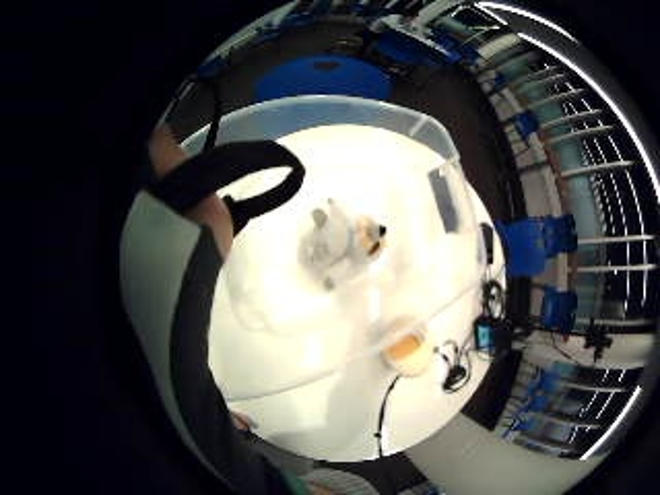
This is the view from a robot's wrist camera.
Could you estimate how far pixel (483, 347) is from the camera?
A: 26.2 cm
B: 47.5 cm
B
Please report the distance between the lens and pixel (411, 351).
A: 27.3 cm
B: 53.7 cm
C: 13.8 cm
D: 7.0 cm
A
From where this photo was taken, how far away is pixel (465, 357)?
A: 99.7 cm
B: 48.0 cm
B
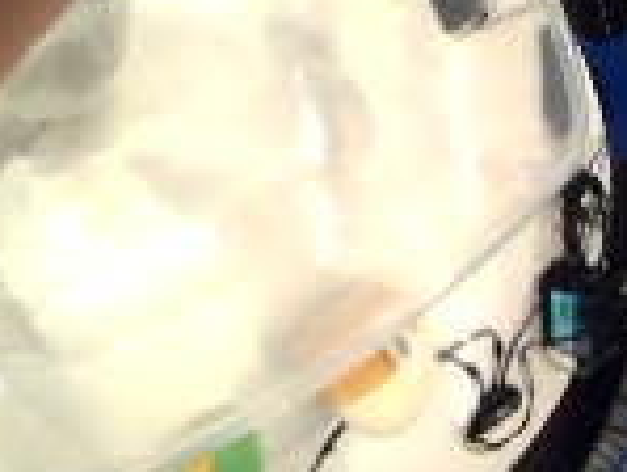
Could you estimate how far pixel (523, 364) is from the camera?
A: 12.6 cm
B: 24.0 cm
C: 45.6 cm
C
Please report the distance between the lens and pixel (397, 381).
A: 23.0 cm
B: 143.4 cm
C: 42.3 cm
D: 77.9 cm
A
From where this photo was taken, how far away is pixel (397, 419)?
A: 23.9 cm
B: 72.0 cm
C: 34.5 cm
D: 49.8 cm
A
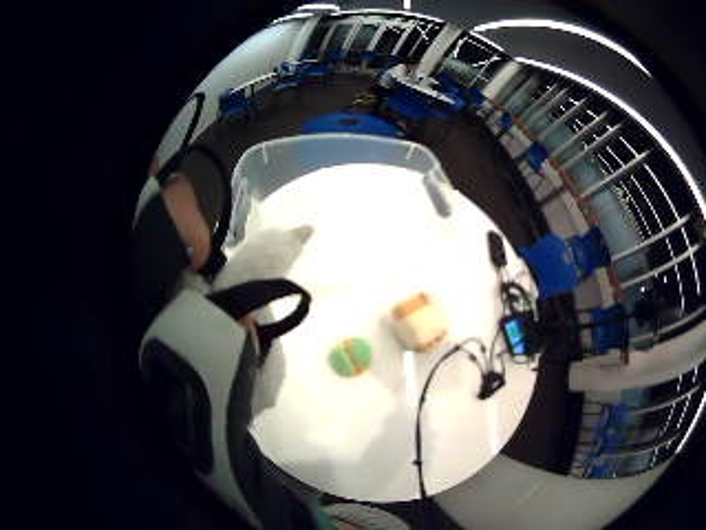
Could you estimate how far pixel (482, 361) is from the camera?
A: 30.0 cm
B: 46.1 cm
C: 19.5 cm
D: 12.7 cm
B
Please report the distance between the lens and pixel (457, 239).
A: 13.8 cm
B: 28.5 cm
C: 121.4 cm
D: 58.8 cm
D
From where this photo was taken, how far away is pixel (418, 268)?
A: 33.0 cm
B: 47.1 cm
B
